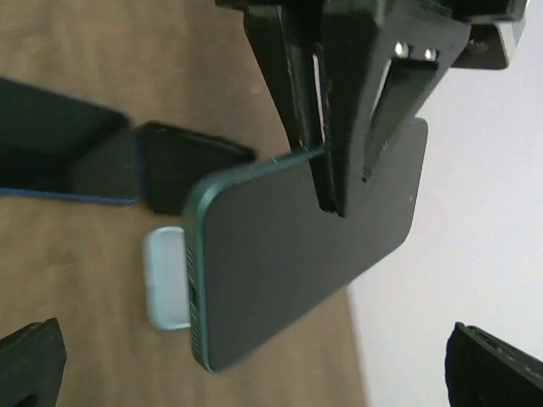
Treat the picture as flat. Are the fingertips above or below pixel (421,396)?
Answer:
In the picture, the fingertips are above pixel (421,396).
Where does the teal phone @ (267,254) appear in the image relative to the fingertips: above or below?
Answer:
In the image, the teal phone @ (267,254) is above the fingertips.
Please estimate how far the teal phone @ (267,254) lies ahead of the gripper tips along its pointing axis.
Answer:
4.6 cm from the fingertips.
